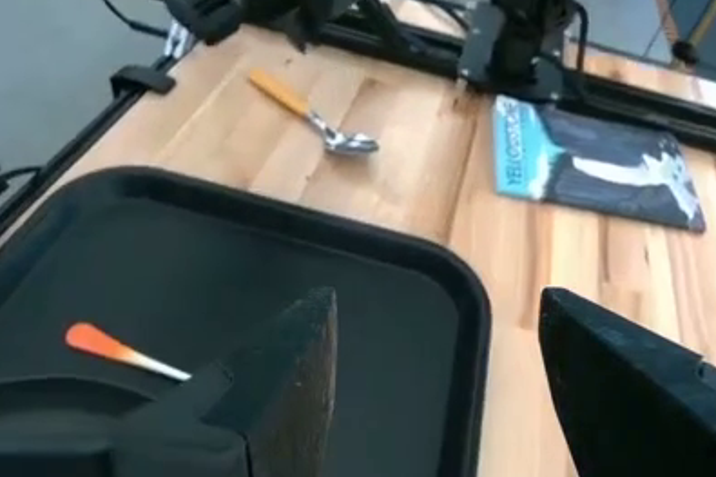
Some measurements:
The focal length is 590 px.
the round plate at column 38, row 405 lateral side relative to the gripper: Left
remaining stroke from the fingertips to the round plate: 0.194 m
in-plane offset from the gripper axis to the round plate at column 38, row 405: 0.227 m to the left and 0.182 m down
